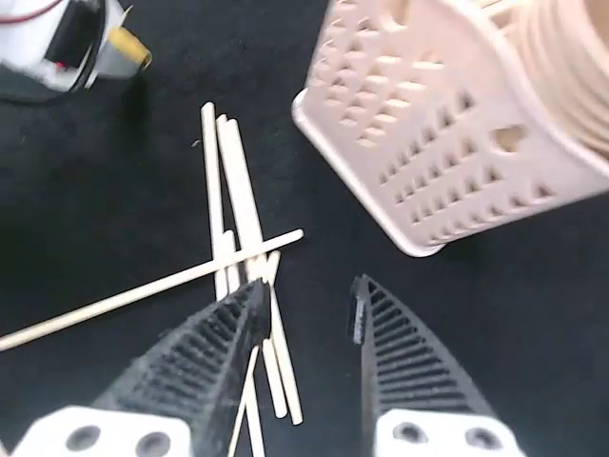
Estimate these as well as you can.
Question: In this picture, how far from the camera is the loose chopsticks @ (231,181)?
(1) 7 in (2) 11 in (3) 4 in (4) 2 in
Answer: (2)

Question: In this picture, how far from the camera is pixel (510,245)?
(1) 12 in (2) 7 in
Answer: (1)

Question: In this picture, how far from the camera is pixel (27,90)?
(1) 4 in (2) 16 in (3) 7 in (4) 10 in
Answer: (4)

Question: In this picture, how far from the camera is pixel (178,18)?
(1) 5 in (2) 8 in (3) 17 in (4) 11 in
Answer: (4)

